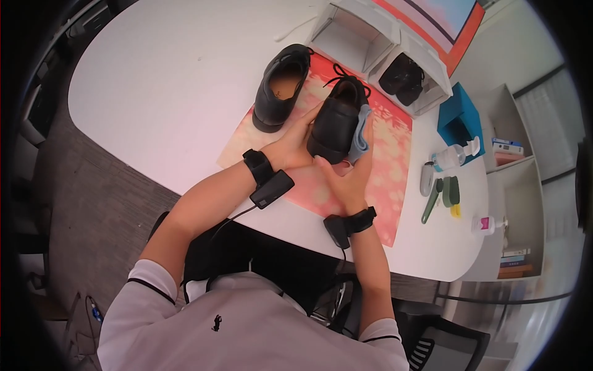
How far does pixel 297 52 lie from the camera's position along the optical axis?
313 mm

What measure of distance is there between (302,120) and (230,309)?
33.5 cm

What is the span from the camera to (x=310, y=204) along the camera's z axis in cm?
37.3

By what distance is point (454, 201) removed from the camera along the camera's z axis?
49.5 cm

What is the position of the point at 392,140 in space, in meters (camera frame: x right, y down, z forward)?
(0.259, -0.125, 0.483)

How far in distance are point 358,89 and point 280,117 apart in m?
0.155

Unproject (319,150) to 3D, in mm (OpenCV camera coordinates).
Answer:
(29, -53, 291)

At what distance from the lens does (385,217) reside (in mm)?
425

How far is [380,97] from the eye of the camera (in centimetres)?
50.7

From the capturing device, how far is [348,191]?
319 millimetres

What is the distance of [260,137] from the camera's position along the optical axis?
368mm

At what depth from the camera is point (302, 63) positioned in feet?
1.049

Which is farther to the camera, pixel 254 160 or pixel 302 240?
pixel 302 240

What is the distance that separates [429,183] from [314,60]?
1.632 feet

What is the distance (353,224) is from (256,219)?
180mm

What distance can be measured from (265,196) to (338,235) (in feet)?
0.521

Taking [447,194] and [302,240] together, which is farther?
[447,194]

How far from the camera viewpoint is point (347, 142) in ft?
0.915

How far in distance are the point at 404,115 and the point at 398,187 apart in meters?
0.267

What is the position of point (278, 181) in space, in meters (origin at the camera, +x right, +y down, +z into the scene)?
(-0.037, -0.005, 0.299)
